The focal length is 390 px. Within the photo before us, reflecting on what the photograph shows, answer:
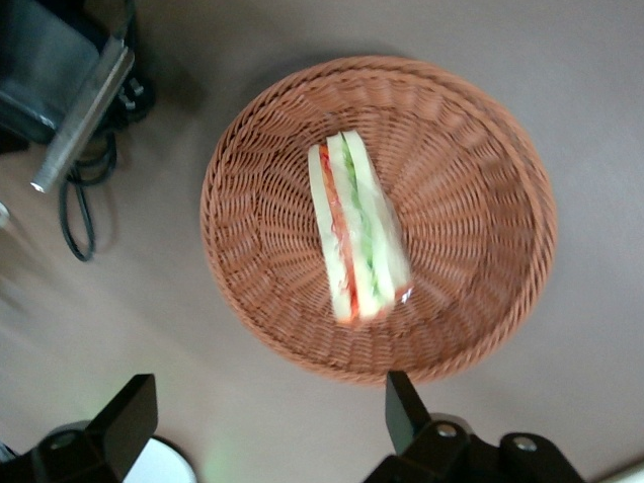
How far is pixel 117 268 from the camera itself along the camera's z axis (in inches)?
18.18

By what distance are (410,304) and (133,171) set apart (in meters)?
0.314

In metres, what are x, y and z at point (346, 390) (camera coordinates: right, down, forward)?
(0.029, 0.177, 0.462)

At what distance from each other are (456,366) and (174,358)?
1.130ft

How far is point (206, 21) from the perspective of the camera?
340 millimetres

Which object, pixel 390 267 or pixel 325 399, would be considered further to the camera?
pixel 325 399

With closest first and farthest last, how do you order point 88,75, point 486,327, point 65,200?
point 88,75 < point 486,327 < point 65,200

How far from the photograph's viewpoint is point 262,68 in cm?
34.5

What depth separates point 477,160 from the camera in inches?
12.60

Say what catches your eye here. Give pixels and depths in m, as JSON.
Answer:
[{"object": "basket", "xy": [485, 130], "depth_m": 0.293}]

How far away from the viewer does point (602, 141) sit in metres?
0.313

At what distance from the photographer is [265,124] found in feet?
1.053

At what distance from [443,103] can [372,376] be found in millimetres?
247

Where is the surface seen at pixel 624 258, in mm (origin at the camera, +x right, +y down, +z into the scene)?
(267, 15, 342)

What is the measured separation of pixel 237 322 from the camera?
457mm

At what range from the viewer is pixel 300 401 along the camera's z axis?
0.483m

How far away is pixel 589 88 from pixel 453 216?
0.458ft

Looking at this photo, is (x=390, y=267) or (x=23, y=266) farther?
(x=23, y=266)
